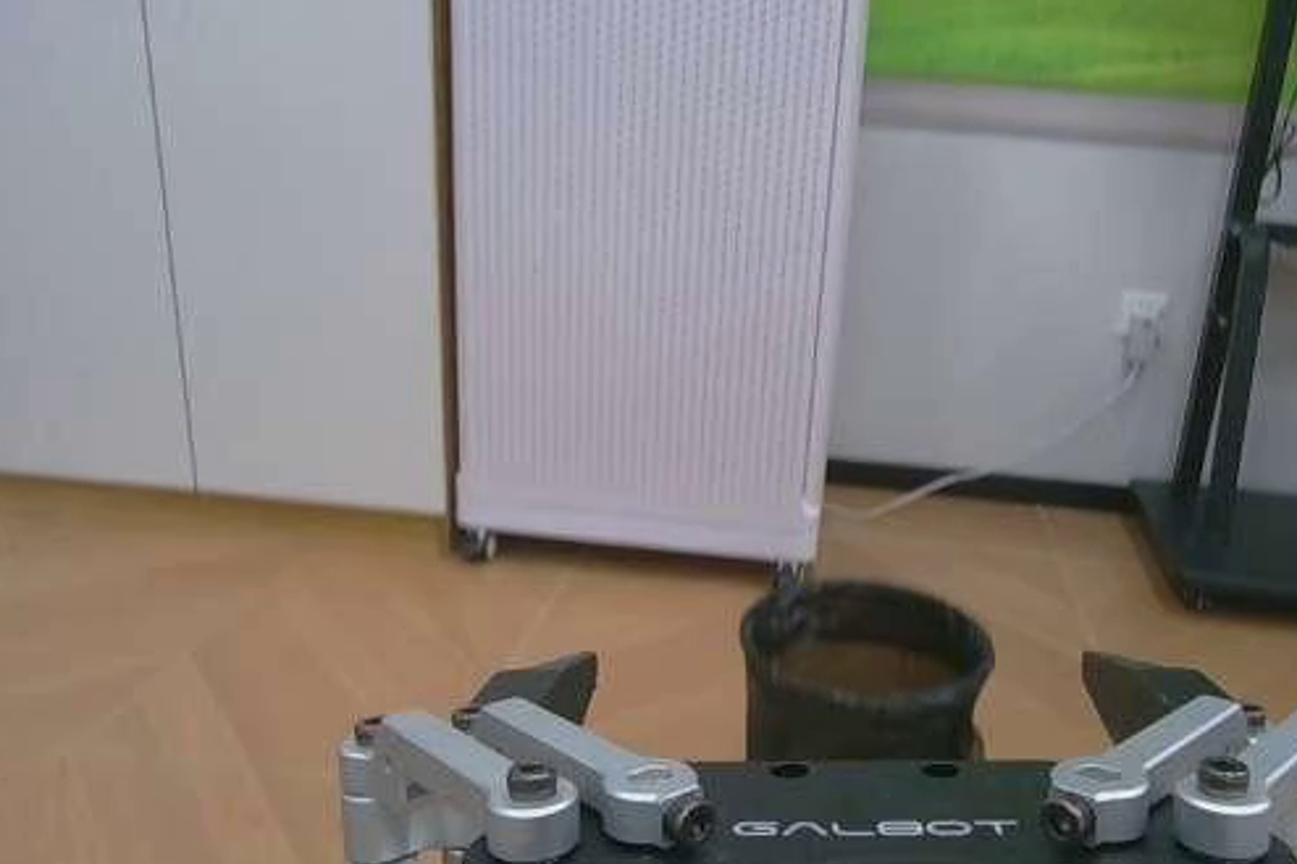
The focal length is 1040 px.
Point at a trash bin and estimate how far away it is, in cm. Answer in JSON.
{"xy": [865, 673], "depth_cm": 108.5}
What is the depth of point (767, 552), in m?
1.588
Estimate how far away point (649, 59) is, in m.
1.378
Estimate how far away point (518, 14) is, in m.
1.375
